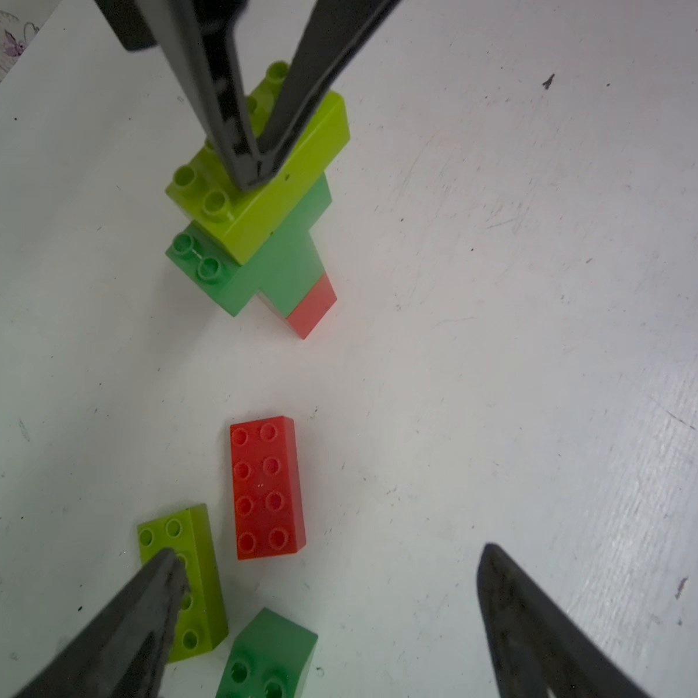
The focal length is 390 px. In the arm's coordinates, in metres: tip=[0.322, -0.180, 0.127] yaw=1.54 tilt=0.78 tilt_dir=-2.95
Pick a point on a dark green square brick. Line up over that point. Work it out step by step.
Dark green square brick: pixel (269, 660)
Going straight down, the gripper lands at: (381, 511)
Error right in the picture ~ -0.045 m
Error up in the picture ~ -0.052 m
Picture right, in the arm's axes = (cos(yaw), sin(yaw)) = (cos(1.54), sin(1.54)) = (0.031, 1.000)
Picture up, in the arm's axes = (-sin(yaw), cos(yaw)) = (-1.000, 0.031)
Move = error right * picture right + error up * picture up = -0.045 * (0.031, 1.000) + (-0.052) * (-1.000, 0.031) = (0.051, -0.047) m
Goal = tip + move = (0.322, -0.180) + (0.051, -0.047) = (0.373, -0.227) m
Distance to move = sqrt(0.051**2 + (-0.047)**2) = 0.069 m
Lined up already (within 0.02 m)? 0.069 >= 0.02, so no
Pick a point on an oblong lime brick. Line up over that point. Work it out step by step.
Oblong lime brick: pixel (277, 203)
Going straight down, the gripper lands at: (381, 511)
Error right in the picture ~ -0.020 m
Error up in the picture ~ 0.102 m
Picture right, in the arm's axes = (cos(yaw), sin(yaw)) = (cos(1.54), sin(1.54)) = (0.031, 1.000)
Picture up, in the arm's axes = (-sin(yaw), cos(yaw)) = (-1.000, 0.031)
Move = error right * picture right + error up * picture up = -0.020 * (0.031, 1.000) + 0.102 * (-1.000, 0.031) = (-0.103, -0.017) m
Goal = tip + move = (0.322, -0.180) + (-0.103, -0.017) = (0.219, -0.197) m
Distance to move = sqrt((-0.103)**2 + (-0.017)**2) = 0.104 m
Lined up already (within 0.02 m)? 0.104 >= 0.02, so no
